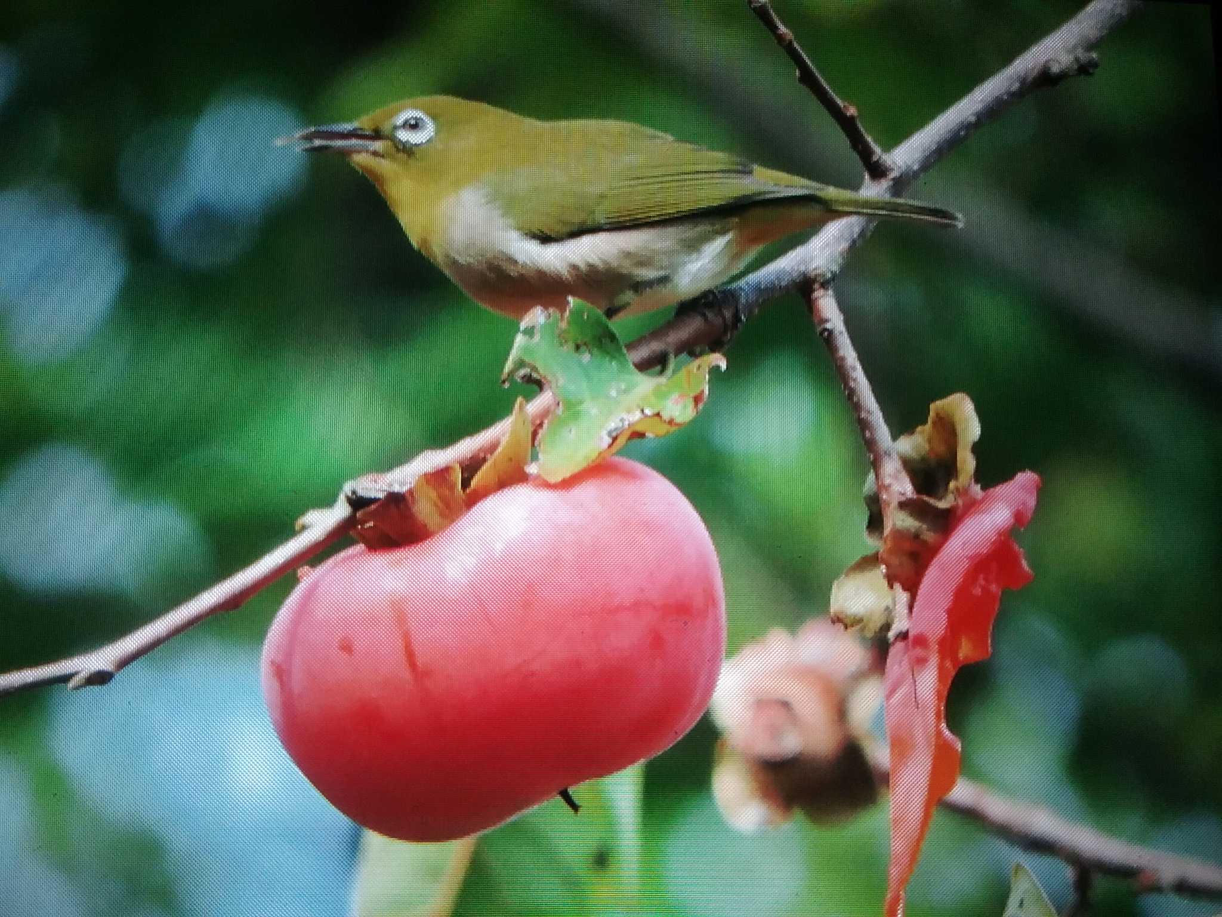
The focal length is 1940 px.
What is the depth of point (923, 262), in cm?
40.9
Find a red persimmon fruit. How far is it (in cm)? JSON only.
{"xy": [501, 653], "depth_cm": 28.3}
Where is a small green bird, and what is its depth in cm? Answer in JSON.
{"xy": [579, 203], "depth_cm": 35.5}
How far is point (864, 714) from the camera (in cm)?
37.2
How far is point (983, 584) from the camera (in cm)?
30.2
